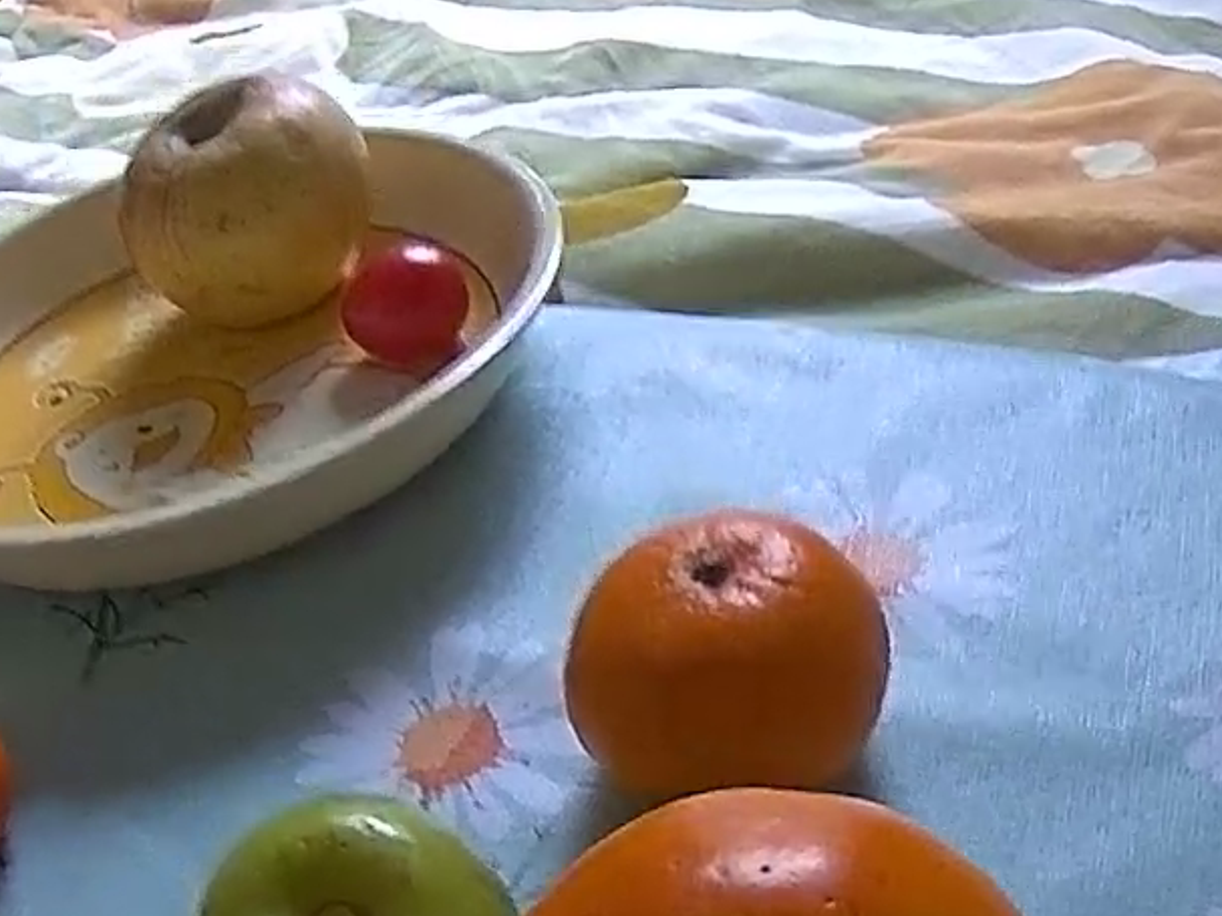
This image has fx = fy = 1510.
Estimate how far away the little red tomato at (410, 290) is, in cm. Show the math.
Physical size: about 3.4 cm
Edge pixels: (385, 366), (427, 240)
Size in the image = sqrt((427 - 385)^2 + (366 - 240)^2) = 133 px
Depth = focal length * physical size / size in the image = 1510 * 3.4 / 133 = 38.6 cm
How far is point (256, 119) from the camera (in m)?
0.356
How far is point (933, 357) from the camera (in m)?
0.373
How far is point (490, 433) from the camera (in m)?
0.363
